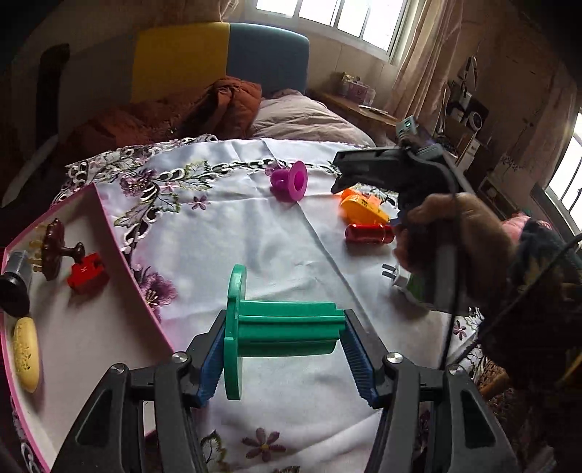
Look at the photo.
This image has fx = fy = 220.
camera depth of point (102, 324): 13.9 cm
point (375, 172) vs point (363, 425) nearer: point (363, 425)
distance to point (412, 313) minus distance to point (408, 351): 3.3 cm
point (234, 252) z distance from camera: 22.5 cm
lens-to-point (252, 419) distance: 12.6 cm
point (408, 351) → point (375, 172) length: 18.3 cm
